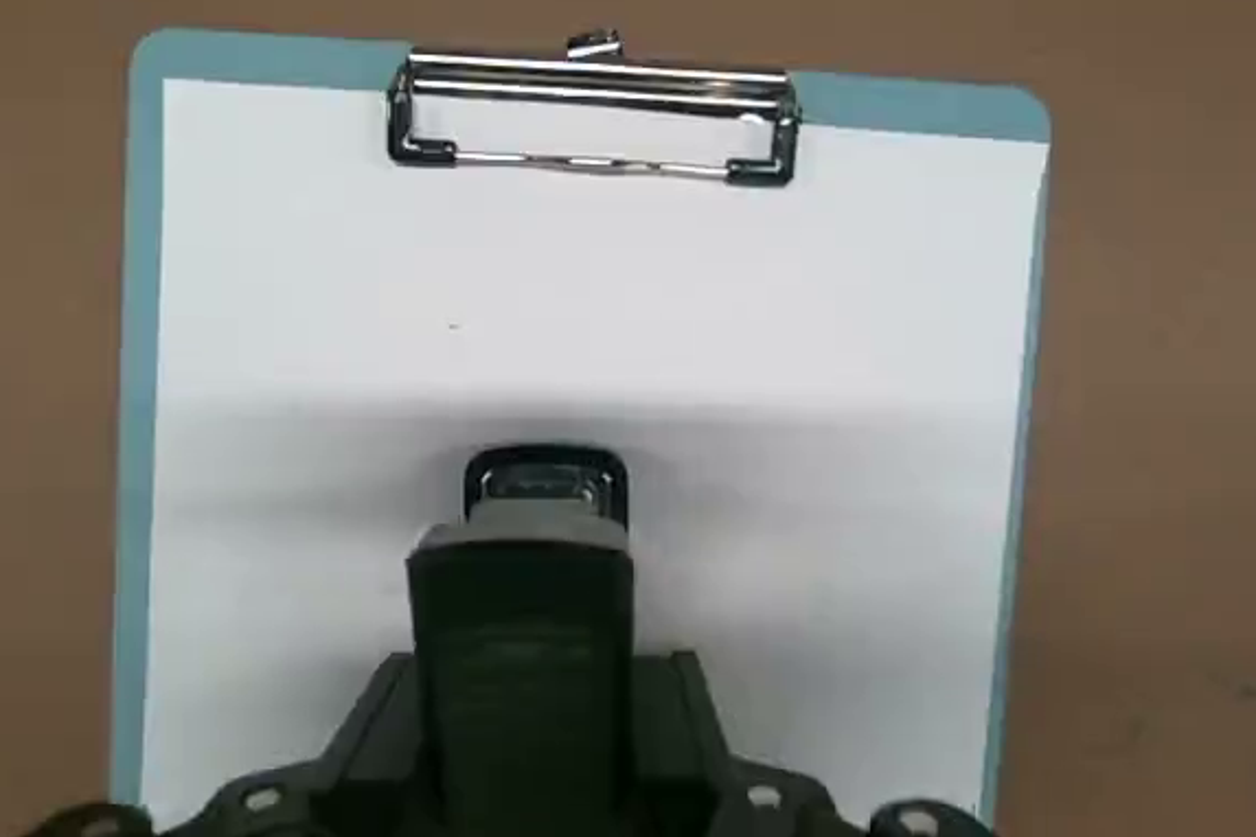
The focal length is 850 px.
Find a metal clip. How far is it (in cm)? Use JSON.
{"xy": [592, 73], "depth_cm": 19.9}
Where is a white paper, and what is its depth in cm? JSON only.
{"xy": [796, 358], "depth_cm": 20.7}
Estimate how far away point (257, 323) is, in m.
0.202
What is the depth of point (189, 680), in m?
0.207
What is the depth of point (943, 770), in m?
0.214
